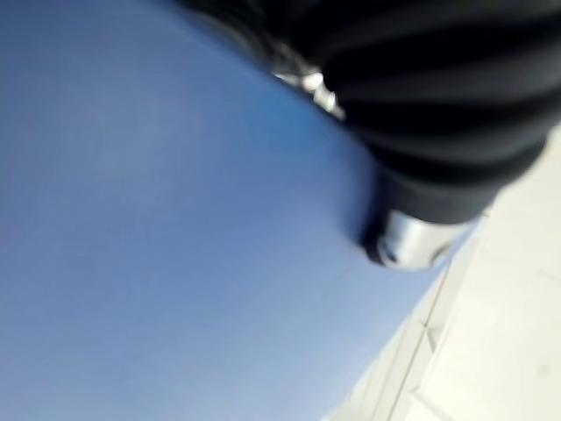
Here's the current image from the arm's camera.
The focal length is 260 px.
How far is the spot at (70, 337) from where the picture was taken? The spot at (70, 337) is at a depth of 2.0 inches.
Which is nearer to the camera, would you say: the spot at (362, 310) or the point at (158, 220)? Weighing the spot at (362, 310) against the point at (158, 220) for camera distance, the nearer is the point at (158, 220).
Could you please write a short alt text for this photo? A blurry close-up of a smooth blue surface beside a ribbed black part with a silver tip.
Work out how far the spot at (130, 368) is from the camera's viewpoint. From the viewpoint of this photo, the spot at (130, 368) is 2.6 inches away.
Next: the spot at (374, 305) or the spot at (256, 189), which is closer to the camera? The nearer to the camera, of the spot at (374, 305) and the spot at (256, 189), is the spot at (256, 189).
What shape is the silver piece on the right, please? Short and roughly cylindrical
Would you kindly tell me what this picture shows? The picture shows a large, plain blue surface filling much of the view, with a black ridged part ending in a shiny silver piece in front of it and a whitish background at the lower right.
